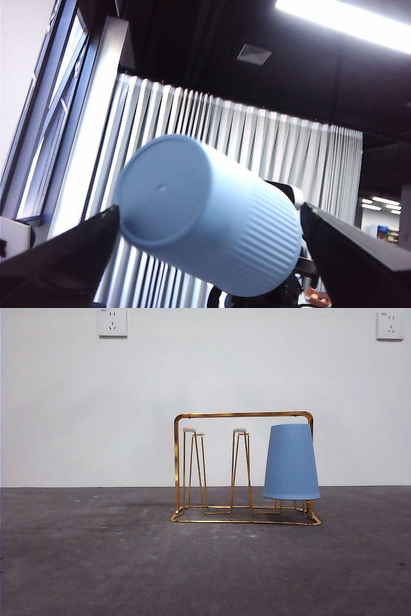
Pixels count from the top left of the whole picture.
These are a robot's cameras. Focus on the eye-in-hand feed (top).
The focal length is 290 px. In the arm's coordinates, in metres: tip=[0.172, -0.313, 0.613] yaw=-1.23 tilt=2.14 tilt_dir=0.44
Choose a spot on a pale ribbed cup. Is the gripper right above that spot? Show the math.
Pale ribbed cup: pixel (212, 217)
Going straight down, the gripper lands at: (203, 260)
Gap right in the picture ≈ 0.001 m
Gap up in the picture ≈ -0.015 m (as if seen from straight overhead; perspective puts the point's pixel above the landing spot)
Picture right, in the arm's axes = (cos(yaw), sin(yaw)) = (cos(-1.23), sin(-1.23)) = (0.334, -0.942)
Picture up, in the arm's axes = (-sin(yaw), cos(yaw)) = (0.942, 0.334)
Move = gap right × picture right + gap up × picture up = 0.001 × (0.334, -0.942) + (-0.015) × (0.942, 0.334) = (-0.014, -0.006) m
New position = tip + move = (0.172, -0.313) + (-0.014, -0.006) = (0.158, -0.319) m
Length of the move = √((-0.014)² + (-0.006)²) = 0.015 m
Lined up (within 0.02 m)? 0.015 < 0.02, so yes
